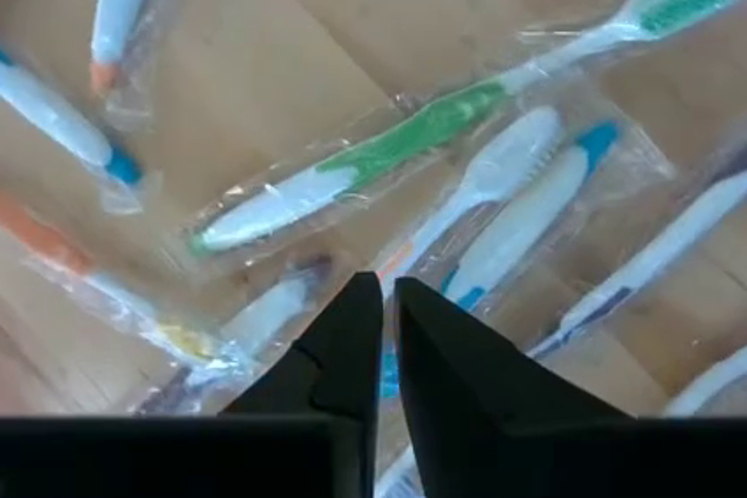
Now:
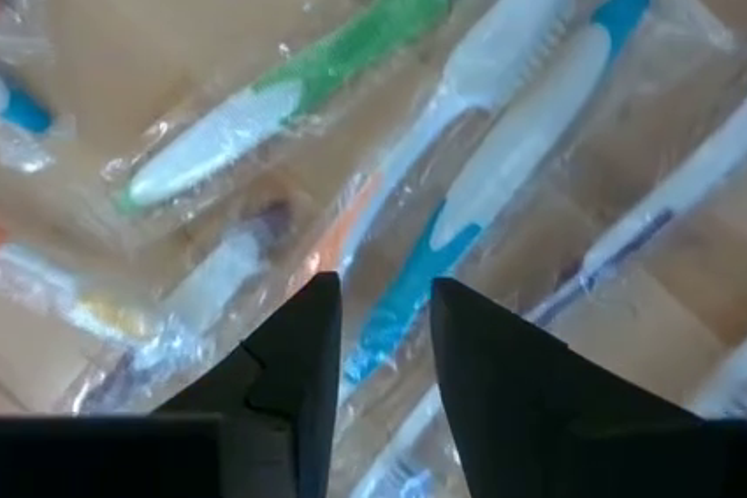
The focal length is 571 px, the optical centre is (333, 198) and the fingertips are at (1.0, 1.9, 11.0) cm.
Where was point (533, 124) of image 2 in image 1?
[528, 216]
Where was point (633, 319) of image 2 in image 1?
[597, 369]
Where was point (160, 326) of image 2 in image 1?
[221, 349]
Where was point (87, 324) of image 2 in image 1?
[161, 343]
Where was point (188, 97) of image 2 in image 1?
[261, 171]
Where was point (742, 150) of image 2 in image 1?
[679, 248]
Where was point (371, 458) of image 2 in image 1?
[384, 470]
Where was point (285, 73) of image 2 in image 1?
[343, 159]
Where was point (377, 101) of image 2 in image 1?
[412, 188]
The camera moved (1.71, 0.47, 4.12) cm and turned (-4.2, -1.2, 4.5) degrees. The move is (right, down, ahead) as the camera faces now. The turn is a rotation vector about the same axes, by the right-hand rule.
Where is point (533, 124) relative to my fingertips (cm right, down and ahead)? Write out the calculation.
Match in image 1: (528, 216)
Lens distortion: small
Without the rotation = (528, 216) rotated by (4.2, 1.2, -4.5) degrees = (541, 158)
Disparity in y = 158 - 124 = 34 px
Pixels from centre = 158 - 198 = -40 px
Depth = (focal length * move down - pixels from centre * move ahead) / disparity = (571 * 0.47 - (-40) * 4.12) / 34 = (268.37 - (-164.8)) / 34 = 433.17 / 34 = 12.7 cm
Right of the camera = (x - centre x) * depth / focal length = (533 - 333) * 12.7 / 571 = 4.4 cm
Down from the camera = (y - centre y) * depth / focal length = (124 - 198) * 12.7 / 571 = -1.6 cm
Offset = (right, down, depth) - fingertips = (4.4, -1.6, 12.7) - (1.0, 1.9, 11.0) = (3.4, -3.5, 1.7) cm
Between the fingers? no
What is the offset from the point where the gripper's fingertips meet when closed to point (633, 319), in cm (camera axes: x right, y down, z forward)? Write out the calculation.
Match in image 1: (597, 369)
Lens distortion: small
Without the rotation = (597, 369) rotated by (4.2, 1.2, -4.5) degrees = (618, 304)
Disparity in x = 618 - 633 = -15 px
Pixels from centre = 618 - 333 = 285 px
Depth = (focal length * move right - pixels from centre * move ahead) / disparity = (571 * 1.71 - 285 * 4.12) / (-15) = (976.41 - 1174.2) / (-15) = -197.79 / (-15) = 13.2 cm
Right of the camera = (x - centre x) * depth / focal length = (633 - 333) * 13.2 / 571 = 6.9 cm
Down from the camera = (y - centre y) * depth / focal length = (319 - 198) * 13.2 / 571 = 2.8 cm
Offset = (right, down, depth) - fingertips = (6.9, 2.8, 13.2) - (1.0, 1.9, 11.0) = (5.9, 0.9, 2.2) cm
Between the fingers? no
